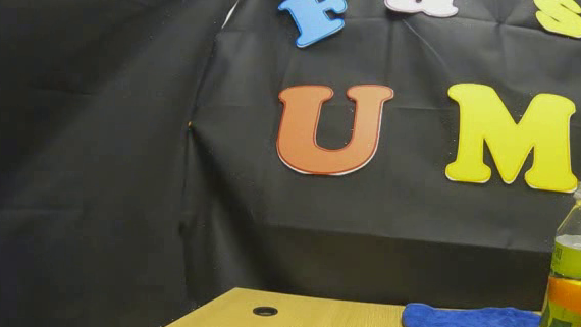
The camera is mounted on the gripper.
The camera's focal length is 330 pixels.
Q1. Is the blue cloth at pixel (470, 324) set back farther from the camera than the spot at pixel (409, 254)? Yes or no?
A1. No.

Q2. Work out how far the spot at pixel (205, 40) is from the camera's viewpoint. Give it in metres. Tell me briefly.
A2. The spot at pixel (205, 40) is at a depth of 1.021 m.

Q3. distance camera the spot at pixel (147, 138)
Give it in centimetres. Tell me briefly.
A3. From the viewpoint of this photo, the spot at pixel (147, 138) is 83.0 cm away.

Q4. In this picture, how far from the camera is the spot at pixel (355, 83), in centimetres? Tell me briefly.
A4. In camera coordinates, the spot at pixel (355, 83) has a depth of 90.4 cm.

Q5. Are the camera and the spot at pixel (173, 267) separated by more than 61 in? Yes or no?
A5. No.

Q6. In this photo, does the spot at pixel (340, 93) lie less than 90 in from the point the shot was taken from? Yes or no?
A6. Yes.

